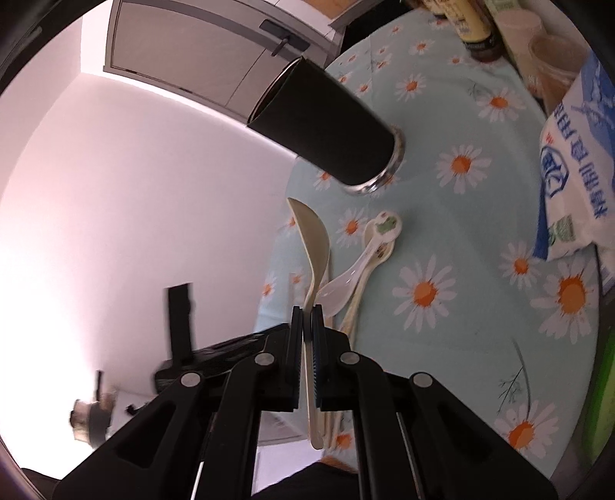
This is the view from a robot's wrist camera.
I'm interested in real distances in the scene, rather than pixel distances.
The estimated distance from pixel <155, 92> to pixel <498, 219> is 1945 millimetres.
A straight line from pixel <258, 160> to pixel <445, 177> would be 1637 millimetres long.
Pixel <137, 279> sits 1151 millimetres from the camera.
Seen from the camera, pixel <343, 118> lies at a depth of 212 millimetres.
Pixel <445, 177> is at a depth of 198 millimetres.
